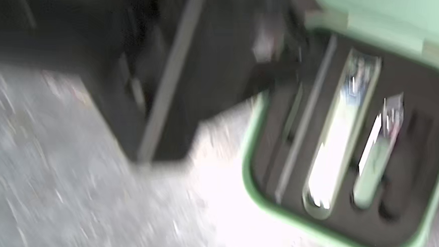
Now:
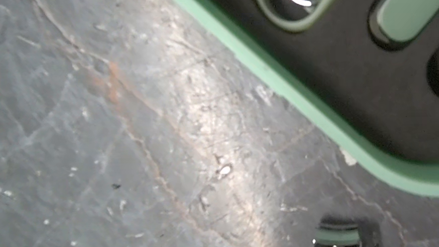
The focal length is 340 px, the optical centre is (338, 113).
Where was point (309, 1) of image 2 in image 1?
[326, 205]
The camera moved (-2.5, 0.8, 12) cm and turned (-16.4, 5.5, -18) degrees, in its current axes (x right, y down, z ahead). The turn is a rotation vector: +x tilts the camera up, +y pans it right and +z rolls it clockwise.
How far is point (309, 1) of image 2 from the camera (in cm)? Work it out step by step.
In image 1: (326, 205)
Lens distortion: small, but non-square pixels can throw off triangulation
Depth by eye ≈ 8.0 cm
